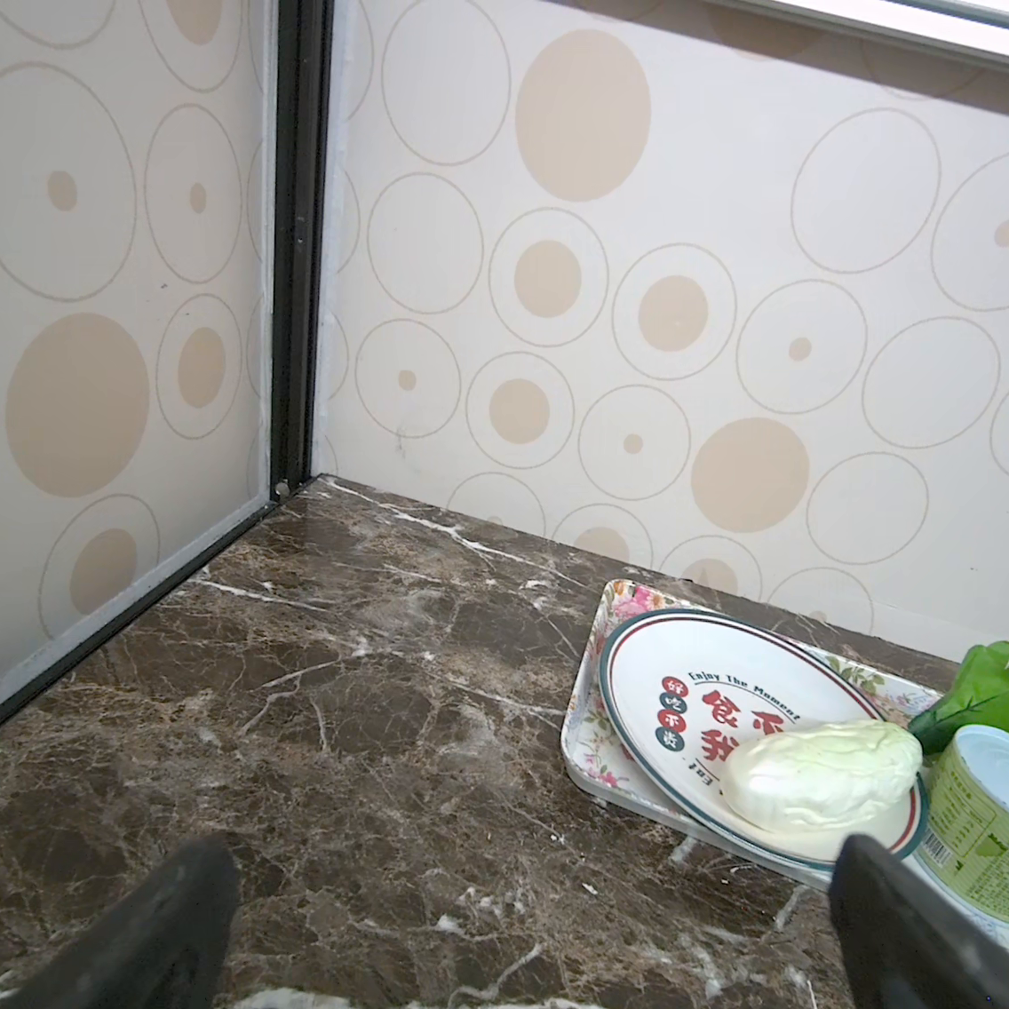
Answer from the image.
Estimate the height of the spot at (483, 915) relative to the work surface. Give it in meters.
approximately 0.000 metres
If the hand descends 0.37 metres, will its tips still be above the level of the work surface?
no
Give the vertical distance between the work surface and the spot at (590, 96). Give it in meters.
approximately 0.333 metres
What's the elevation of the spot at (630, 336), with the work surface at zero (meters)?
approximately 0.180 metres
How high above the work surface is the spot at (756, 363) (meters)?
approximately 0.187 metres
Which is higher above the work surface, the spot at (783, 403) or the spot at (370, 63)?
the spot at (370, 63)
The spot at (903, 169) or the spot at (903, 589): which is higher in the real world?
the spot at (903, 169)
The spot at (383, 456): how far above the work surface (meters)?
approximately 0.017 metres
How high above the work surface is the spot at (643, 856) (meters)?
approximately 0.000 metres
